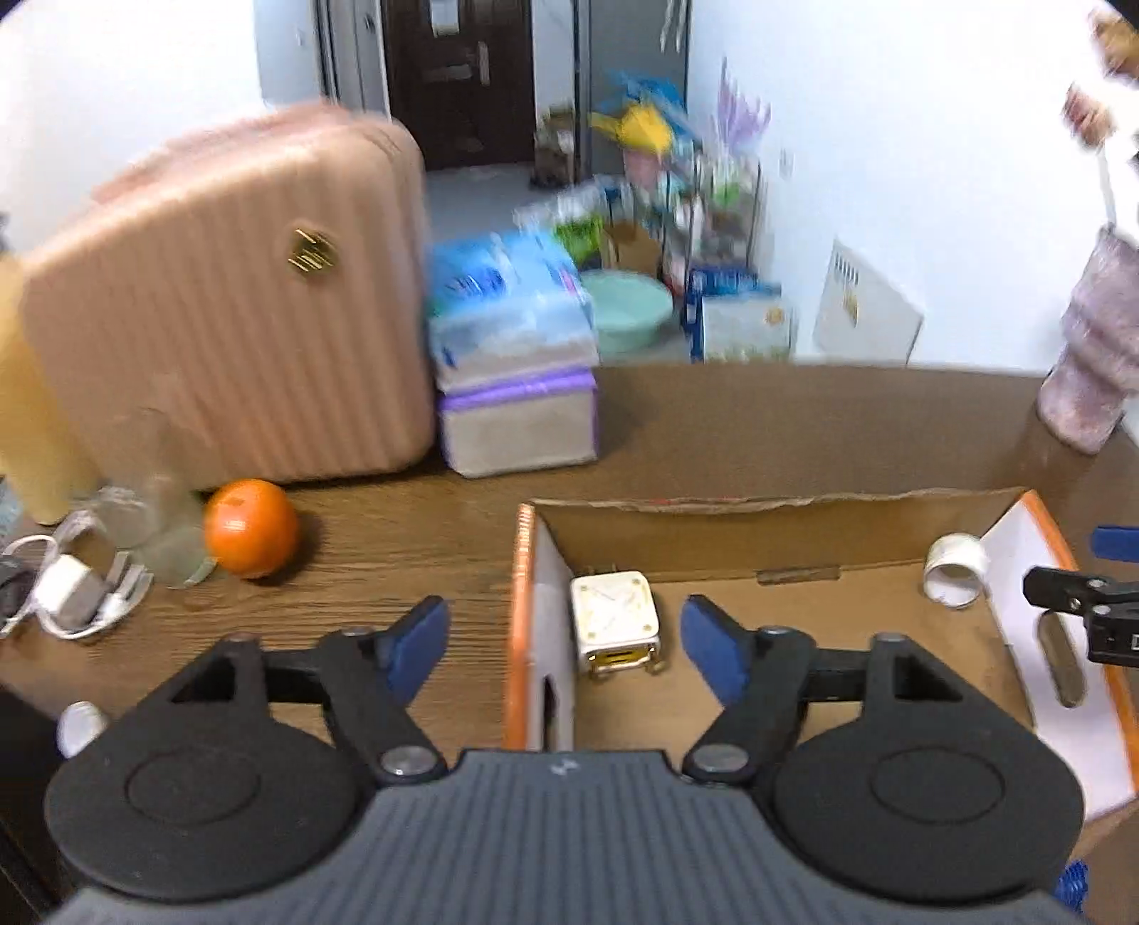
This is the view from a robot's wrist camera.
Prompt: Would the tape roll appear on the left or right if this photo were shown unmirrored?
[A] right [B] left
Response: A

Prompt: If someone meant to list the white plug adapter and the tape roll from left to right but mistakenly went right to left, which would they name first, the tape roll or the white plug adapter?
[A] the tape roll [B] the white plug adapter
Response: A

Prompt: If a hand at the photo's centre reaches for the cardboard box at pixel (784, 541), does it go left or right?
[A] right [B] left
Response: A

